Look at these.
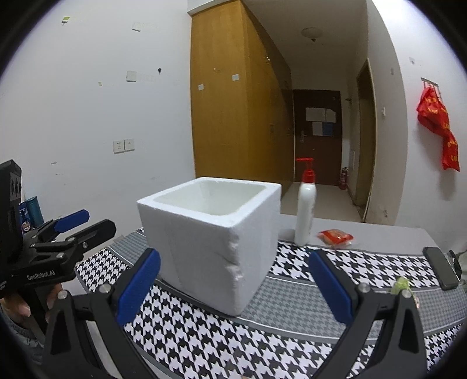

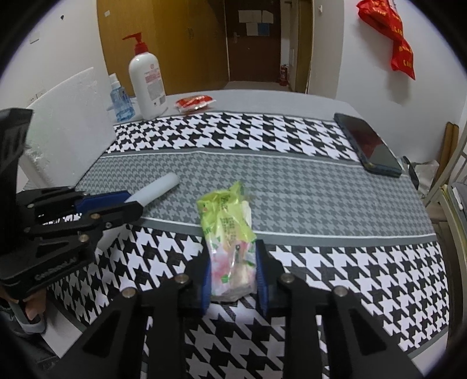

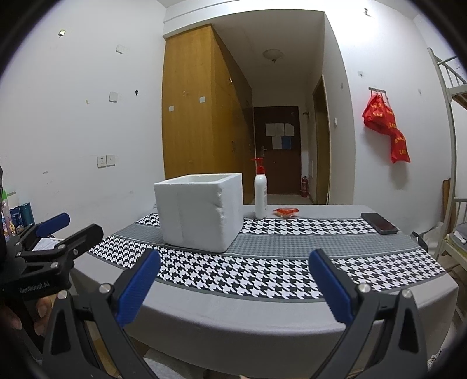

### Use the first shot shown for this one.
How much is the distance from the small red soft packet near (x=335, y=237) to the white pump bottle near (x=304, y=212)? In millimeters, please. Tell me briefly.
My estimate is 110 mm.

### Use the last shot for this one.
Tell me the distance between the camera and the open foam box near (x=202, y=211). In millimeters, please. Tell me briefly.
I'd estimate 380 mm.

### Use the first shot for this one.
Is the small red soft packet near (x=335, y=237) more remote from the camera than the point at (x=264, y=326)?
Yep.

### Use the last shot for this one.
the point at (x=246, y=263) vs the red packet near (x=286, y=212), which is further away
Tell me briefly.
It's the red packet near (x=286, y=212).

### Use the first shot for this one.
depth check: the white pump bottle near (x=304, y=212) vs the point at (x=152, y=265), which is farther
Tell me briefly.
The white pump bottle near (x=304, y=212) is farther.

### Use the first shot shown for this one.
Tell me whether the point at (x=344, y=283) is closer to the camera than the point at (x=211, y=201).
Yep.

